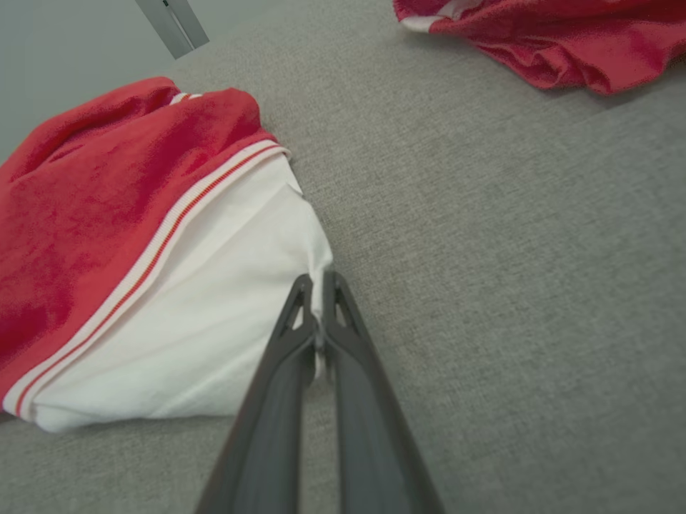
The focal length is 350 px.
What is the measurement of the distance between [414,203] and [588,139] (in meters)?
0.067

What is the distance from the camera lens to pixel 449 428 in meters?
0.105

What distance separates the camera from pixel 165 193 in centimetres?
16.3

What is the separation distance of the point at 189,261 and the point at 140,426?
0.067 meters

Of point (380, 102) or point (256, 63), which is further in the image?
point (256, 63)

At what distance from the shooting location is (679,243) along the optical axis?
0.371 feet

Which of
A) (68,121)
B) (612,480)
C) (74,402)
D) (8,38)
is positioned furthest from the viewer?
(8,38)

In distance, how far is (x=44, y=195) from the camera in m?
0.149

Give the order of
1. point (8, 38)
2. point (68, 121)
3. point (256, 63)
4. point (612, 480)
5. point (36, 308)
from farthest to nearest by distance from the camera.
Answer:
point (8, 38) > point (256, 63) > point (68, 121) > point (36, 308) > point (612, 480)

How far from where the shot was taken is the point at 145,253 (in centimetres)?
15.4

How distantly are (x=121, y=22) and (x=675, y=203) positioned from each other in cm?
74.5

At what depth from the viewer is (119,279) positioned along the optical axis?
0.153 m

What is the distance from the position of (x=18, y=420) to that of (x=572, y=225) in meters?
0.235

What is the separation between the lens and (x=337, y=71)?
0.677ft

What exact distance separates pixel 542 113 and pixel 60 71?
0.765 m

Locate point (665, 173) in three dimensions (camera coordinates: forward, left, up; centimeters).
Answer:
(12.4, -10.7, 2.8)

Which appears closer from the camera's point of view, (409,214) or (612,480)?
(612,480)

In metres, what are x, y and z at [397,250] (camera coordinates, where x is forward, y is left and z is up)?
(0.133, -0.020, 0.002)

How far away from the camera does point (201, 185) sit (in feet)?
0.527

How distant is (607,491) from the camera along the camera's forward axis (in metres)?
0.093

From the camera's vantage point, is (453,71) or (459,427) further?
(453,71)

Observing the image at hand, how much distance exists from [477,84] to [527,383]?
131 millimetres

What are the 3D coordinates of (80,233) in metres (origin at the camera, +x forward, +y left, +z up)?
(0.155, 0.126, 0.011)
